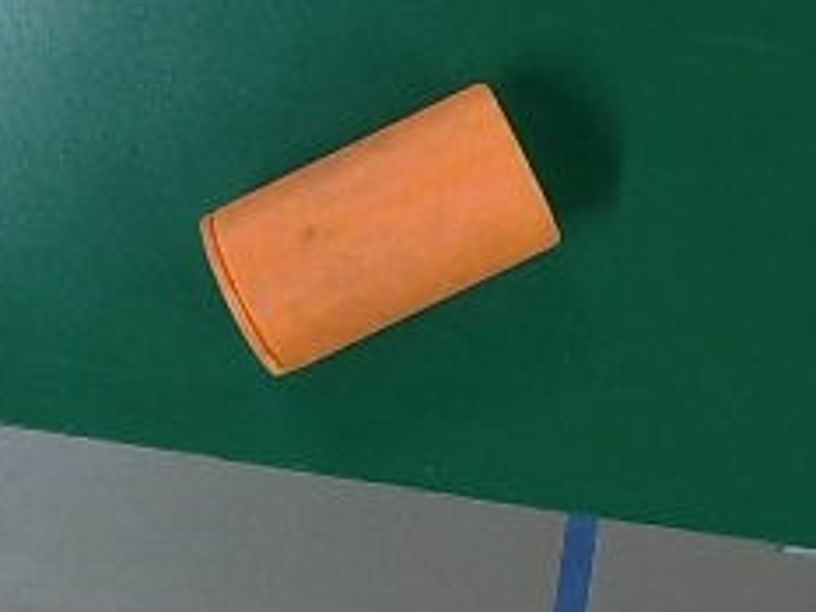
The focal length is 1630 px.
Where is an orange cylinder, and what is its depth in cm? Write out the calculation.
Pixel: (418, 211)
Edges: (227, 302), (524, 160)
Size in pixels = sqrt((524 - 227)^2 + (302 - 160)^2) = 329 px
Physical size: about 8.0 cm
Distance = focal length * physical size / size in pixels = 1630 * 8.0 / 329 = 39.6 cm
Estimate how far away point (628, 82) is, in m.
0.430
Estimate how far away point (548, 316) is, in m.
0.433
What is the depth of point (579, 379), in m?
0.433
